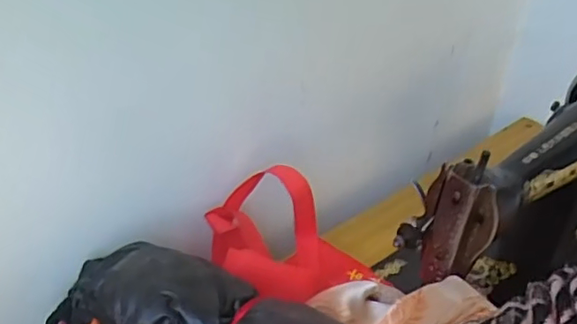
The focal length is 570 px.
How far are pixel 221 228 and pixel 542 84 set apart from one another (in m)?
0.664

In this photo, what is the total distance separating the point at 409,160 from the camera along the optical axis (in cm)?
98.1

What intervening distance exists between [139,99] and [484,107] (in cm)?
57.1

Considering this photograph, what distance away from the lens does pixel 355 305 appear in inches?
20.46

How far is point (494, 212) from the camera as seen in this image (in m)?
0.526

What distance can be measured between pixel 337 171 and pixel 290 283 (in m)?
0.357

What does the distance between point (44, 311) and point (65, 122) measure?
0.310 m

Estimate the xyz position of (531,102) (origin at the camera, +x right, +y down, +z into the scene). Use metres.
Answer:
(0.419, -0.101, 1.025)

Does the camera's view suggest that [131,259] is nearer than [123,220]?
Yes

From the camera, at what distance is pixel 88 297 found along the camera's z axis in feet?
1.581

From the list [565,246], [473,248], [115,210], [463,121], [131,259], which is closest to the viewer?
[131,259]

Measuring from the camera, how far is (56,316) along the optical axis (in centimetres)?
50.0

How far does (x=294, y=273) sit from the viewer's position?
0.565 m

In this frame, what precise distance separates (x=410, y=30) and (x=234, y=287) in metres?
0.400

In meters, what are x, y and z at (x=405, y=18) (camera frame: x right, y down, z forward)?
(0.133, -0.164, 0.676)

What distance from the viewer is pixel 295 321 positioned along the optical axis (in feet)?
1.408

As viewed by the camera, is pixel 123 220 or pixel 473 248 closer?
pixel 473 248

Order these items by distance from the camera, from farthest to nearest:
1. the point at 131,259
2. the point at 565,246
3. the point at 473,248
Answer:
the point at 565,246 → the point at 473,248 → the point at 131,259

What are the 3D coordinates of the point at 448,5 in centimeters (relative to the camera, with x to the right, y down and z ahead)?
(18.8, -18.3, 70.1)

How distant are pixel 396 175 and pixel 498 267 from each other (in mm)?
328

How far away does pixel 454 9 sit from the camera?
0.718 m

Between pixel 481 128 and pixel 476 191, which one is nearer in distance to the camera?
pixel 476 191

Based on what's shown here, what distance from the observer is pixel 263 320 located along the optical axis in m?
0.427
